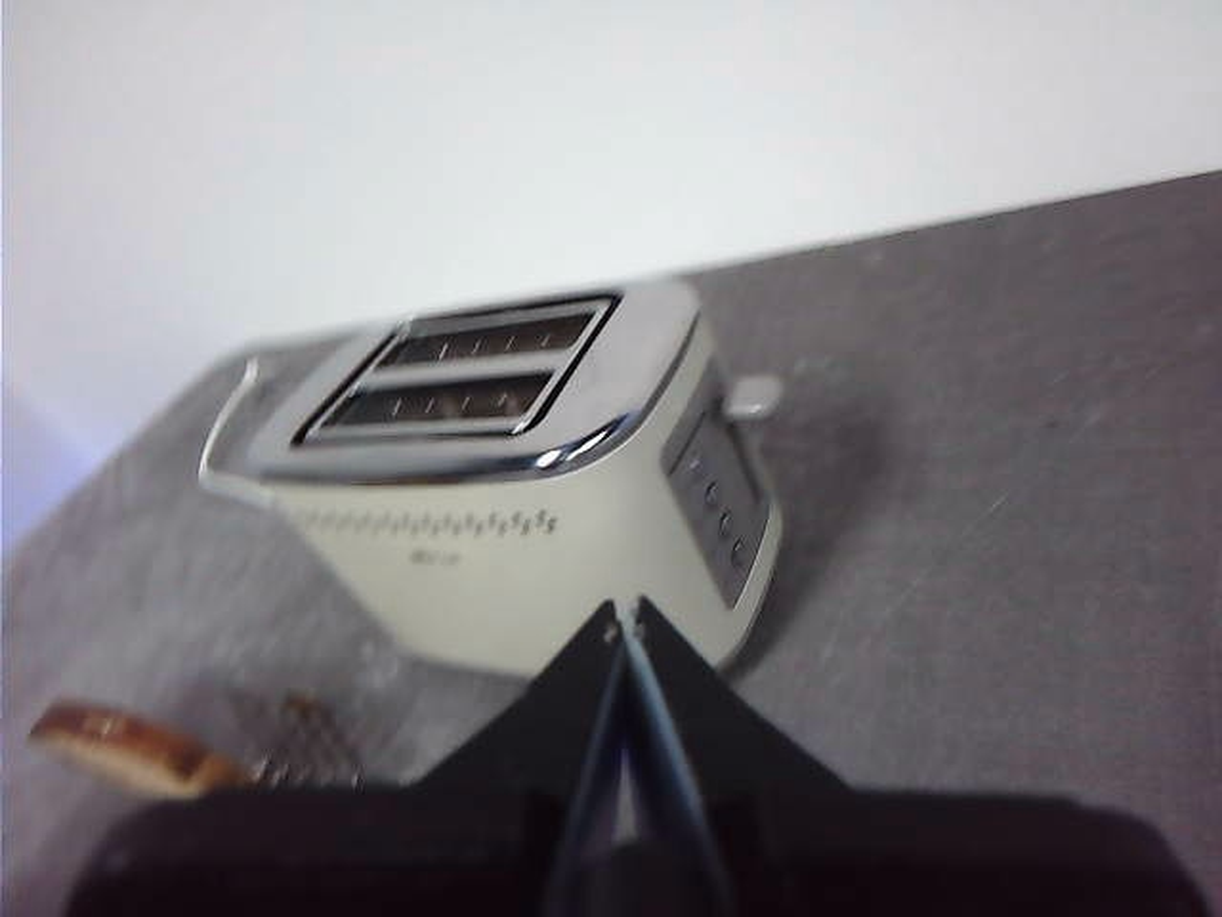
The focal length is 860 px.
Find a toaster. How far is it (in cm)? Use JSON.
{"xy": [499, 469], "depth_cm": 36.5}
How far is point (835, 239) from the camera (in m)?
0.778
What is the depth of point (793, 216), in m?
0.778
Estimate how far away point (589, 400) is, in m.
0.373
